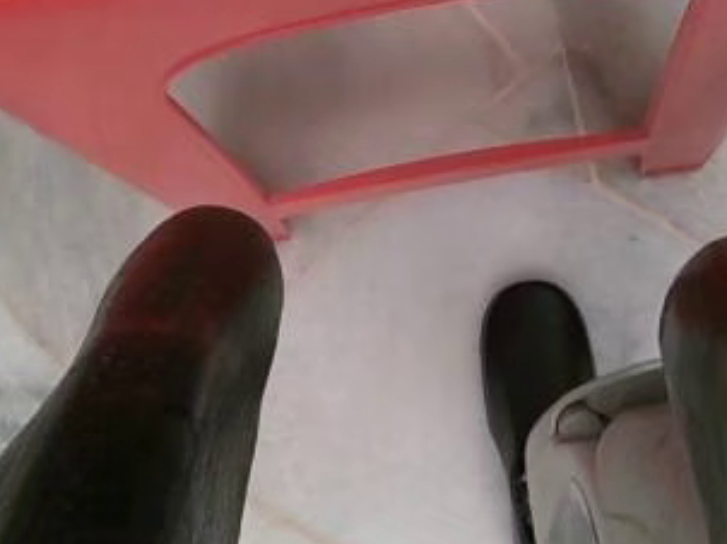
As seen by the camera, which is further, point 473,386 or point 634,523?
point 473,386

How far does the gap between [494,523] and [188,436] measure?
59.8cm

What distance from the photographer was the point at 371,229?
644 millimetres

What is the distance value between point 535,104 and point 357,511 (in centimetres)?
29.1

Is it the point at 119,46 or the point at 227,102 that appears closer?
the point at 119,46

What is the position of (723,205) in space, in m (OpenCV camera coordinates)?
(0.233, -0.043, 0.619)

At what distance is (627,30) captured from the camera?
0.615 metres

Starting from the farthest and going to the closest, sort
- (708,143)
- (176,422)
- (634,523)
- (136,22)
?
(708,143) > (634,523) > (136,22) > (176,422)

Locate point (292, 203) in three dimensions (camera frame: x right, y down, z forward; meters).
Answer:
(-0.038, -0.037, 0.523)

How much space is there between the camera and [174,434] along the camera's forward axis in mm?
67

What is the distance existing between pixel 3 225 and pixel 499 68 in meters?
0.352

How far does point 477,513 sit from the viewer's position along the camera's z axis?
2.097 ft

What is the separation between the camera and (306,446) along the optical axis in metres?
0.653

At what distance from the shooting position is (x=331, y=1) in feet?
0.801

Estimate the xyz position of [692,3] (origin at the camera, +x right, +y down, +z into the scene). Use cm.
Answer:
(10.4, -8.5, 30.0)

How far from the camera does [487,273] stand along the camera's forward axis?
635 millimetres

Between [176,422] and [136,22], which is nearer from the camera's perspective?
[176,422]

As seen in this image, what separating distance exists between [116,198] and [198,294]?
60.1 centimetres

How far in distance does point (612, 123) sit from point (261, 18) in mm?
415

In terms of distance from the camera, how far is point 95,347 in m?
0.076

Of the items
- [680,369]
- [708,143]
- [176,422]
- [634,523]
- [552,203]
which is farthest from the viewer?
[552,203]

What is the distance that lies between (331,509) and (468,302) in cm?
16.5

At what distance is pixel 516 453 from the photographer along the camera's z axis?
0.602 meters
